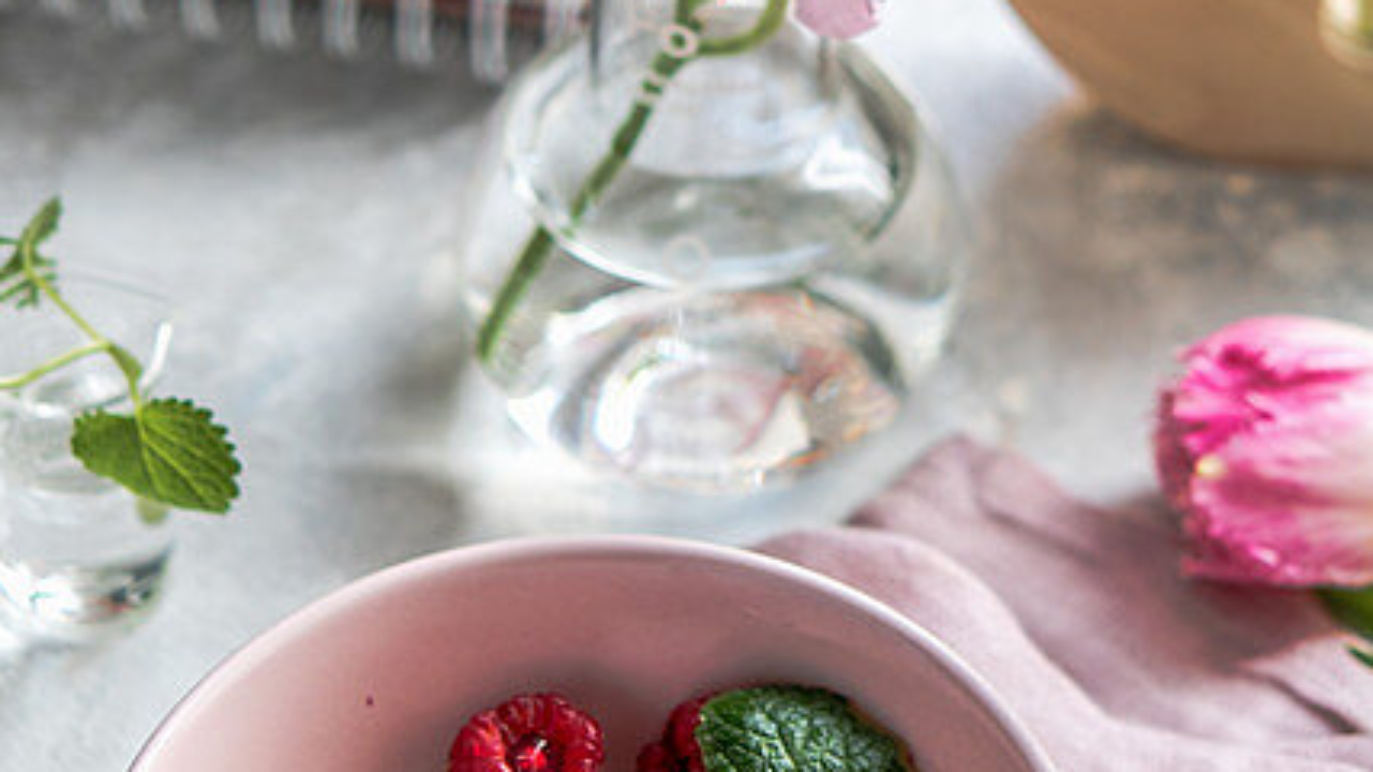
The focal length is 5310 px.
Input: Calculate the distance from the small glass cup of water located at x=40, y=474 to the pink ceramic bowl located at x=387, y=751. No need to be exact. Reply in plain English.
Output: About 9 cm.
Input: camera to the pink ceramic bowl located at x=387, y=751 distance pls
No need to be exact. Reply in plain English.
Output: Close to 72 cm.
